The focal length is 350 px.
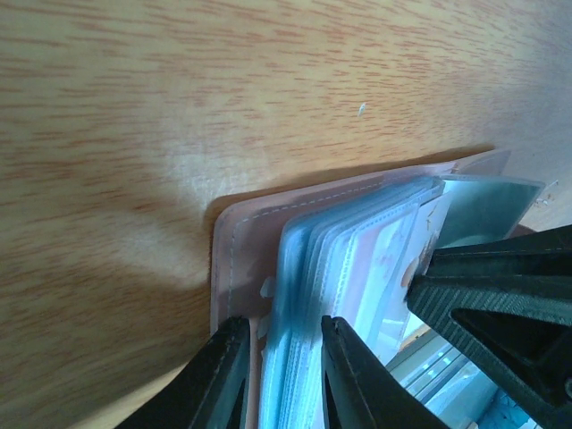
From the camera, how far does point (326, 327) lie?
0.085 m

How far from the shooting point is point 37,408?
0.231 ft

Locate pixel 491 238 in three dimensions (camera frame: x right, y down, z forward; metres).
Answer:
(0.104, 0.013, 0.174)

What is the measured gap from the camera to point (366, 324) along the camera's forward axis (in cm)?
11.7

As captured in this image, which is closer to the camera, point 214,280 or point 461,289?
point 214,280

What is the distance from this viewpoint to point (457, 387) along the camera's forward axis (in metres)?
0.354

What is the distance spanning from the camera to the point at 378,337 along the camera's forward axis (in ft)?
0.433

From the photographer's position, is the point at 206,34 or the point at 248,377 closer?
the point at 206,34

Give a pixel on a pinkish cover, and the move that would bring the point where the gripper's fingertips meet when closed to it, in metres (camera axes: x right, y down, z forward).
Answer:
(241, 241), offset (-0.010, -0.027, -0.013)

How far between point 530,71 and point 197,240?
16.7cm

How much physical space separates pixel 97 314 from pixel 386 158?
0.090 m

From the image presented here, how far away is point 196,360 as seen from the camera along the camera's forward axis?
6.7 cm

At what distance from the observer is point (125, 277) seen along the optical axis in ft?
0.232

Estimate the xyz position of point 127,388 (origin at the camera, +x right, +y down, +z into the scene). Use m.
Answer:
(-0.038, 0.042, 0.083)

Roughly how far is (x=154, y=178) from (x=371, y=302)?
0.256 ft

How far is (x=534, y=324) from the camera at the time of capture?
0.463 feet

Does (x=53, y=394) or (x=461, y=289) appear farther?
(x=461, y=289)

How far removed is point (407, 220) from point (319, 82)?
0.164ft
